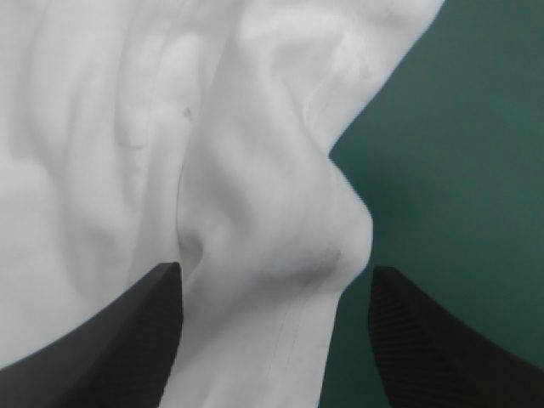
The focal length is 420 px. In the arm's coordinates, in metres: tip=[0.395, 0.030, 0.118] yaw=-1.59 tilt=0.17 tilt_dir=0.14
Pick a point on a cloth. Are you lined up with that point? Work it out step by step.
Cloth: pixel (171, 127)
Where the gripper would land: (276, 276)
Offset right in the picture ≈ -0.037 m
Offset up in the picture ≈ 0.045 m
Picture right, in the arm's axes = (cos(yaw), sin(yaw)) = (cos(-1.59), sin(-1.59)) = (-0.019, -1.000)
Picture up, in the arm's axes = (-sin(yaw), cos(yaw)) = (1.000, -0.019)
Move = offset right × picture right + offset up × picture up = -0.037 × (-0.019, -1.000) + 0.045 × (1.000, -0.019) = (0.046, 0.036) m
New position = tip + move = (0.395, 0.030) + (0.046, 0.036) = (0.441, 0.066) m
Length of the move = √(0.046² + 0.036²) = 0.058 m
Lined up (within 0.02 m)? 0.058 ≥ 0.02, so no
